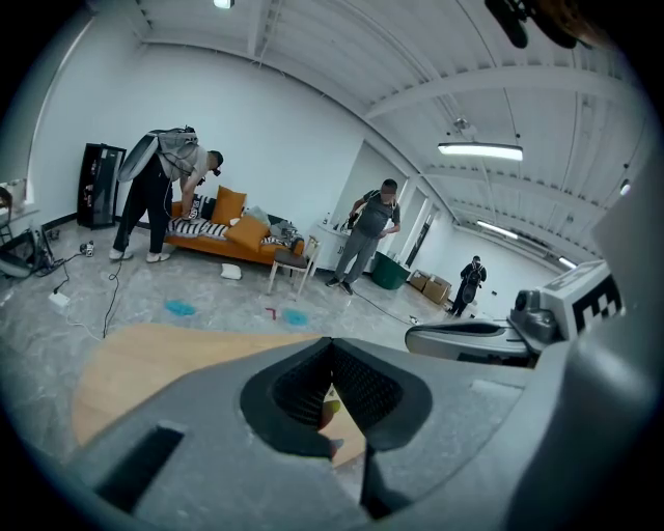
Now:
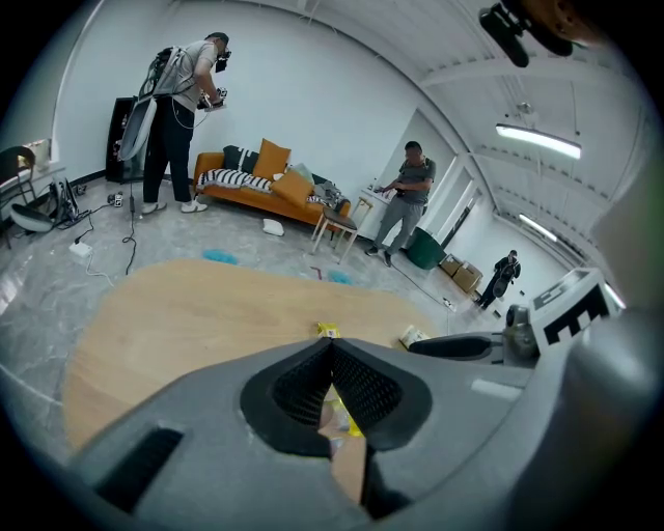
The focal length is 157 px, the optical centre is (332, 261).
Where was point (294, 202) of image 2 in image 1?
[248, 247]
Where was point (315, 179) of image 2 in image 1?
[271, 220]
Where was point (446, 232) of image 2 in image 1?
[409, 250]
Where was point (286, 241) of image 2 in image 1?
[244, 283]
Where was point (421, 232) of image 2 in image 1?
[381, 256]
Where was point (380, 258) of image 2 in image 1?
[341, 288]
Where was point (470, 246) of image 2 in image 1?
[435, 259]
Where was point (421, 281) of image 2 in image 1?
[386, 303]
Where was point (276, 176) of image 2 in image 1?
[233, 221]
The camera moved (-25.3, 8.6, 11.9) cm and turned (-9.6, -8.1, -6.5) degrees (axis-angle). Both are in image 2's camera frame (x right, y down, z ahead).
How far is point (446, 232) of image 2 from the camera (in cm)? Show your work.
Match in image 1: (409, 250)
Lens distortion: too large to triangulate
Depth by eye ≈ 357.1 cm
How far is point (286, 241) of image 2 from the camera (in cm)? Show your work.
Match in image 1: (244, 283)
Lens distortion: too large to triangulate
Depth by eye ≈ 151.6 cm
